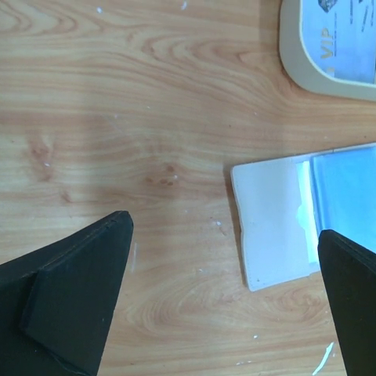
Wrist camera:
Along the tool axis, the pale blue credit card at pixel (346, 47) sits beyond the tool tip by 208 millimeters.
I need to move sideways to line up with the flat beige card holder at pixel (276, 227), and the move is 45 millimeters right.
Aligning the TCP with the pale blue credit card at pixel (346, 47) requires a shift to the right.
